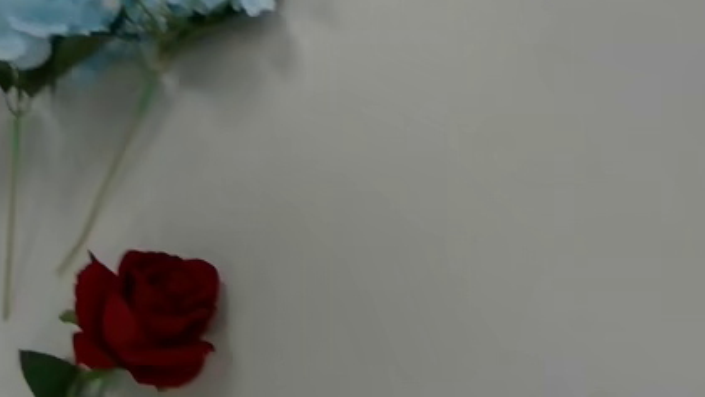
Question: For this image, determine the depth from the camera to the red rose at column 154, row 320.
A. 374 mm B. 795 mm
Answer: A

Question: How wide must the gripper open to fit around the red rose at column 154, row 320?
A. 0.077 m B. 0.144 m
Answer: A

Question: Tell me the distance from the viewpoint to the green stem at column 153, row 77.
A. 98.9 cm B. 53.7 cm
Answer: B

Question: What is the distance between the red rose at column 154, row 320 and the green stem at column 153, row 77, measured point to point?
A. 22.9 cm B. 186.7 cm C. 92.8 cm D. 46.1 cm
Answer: A

